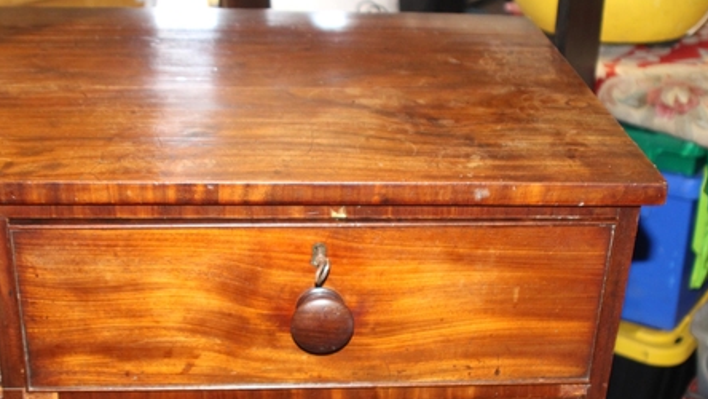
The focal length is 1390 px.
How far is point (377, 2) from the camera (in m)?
2.407
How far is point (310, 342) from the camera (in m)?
1.567
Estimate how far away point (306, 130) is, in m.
1.613
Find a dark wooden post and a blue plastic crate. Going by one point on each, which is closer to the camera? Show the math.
Dark wooden post: at (581, 16), depth ≈ 206.6 cm
Blue plastic crate: at (665, 257), depth ≈ 232.4 cm
Depths: 206.6 < 232.4
Closer to the camera: dark wooden post
